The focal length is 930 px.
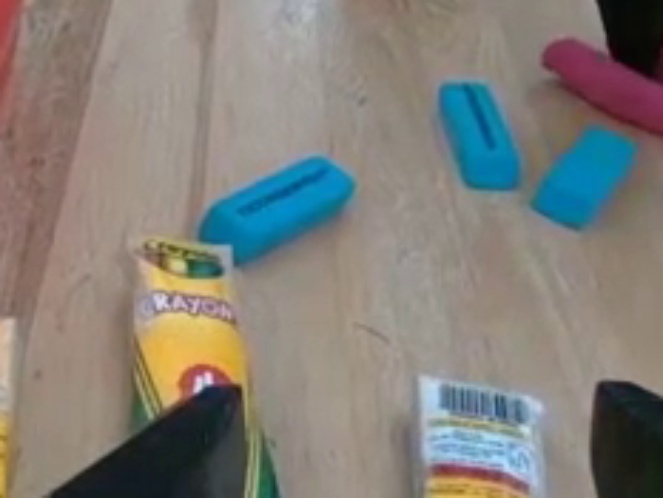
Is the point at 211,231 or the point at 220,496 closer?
the point at 220,496

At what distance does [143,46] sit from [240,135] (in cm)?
7.2

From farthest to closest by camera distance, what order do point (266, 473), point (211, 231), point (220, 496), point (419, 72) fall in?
point (419, 72)
point (211, 231)
point (266, 473)
point (220, 496)

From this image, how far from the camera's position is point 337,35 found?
429mm

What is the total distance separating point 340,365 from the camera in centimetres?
28.0

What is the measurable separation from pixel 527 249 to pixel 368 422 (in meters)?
0.106

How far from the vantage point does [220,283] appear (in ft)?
0.881

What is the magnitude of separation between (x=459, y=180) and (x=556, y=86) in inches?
3.83

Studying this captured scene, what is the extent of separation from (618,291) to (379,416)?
0.111 metres

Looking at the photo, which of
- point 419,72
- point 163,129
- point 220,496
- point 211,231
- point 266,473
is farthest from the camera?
point 419,72

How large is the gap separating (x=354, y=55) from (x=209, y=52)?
0.215ft

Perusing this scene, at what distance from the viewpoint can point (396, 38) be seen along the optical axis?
1.430ft

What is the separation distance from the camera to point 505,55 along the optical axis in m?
0.441

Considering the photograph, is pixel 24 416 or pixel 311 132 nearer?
pixel 24 416

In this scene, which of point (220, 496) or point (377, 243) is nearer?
point (220, 496)

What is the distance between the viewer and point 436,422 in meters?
0.244

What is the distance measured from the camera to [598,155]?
14.63 inches

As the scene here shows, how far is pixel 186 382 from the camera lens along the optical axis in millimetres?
237

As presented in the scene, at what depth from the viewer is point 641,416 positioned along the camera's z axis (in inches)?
3.72

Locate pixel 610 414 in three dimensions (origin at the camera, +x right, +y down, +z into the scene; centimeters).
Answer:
(3.1, 1.8, 10.1)

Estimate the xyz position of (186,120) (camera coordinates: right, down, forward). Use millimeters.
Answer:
(-57, -50, 360)

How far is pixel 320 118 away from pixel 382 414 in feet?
0.491

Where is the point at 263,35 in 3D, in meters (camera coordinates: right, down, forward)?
(-0.031, -0.096, 0.418)
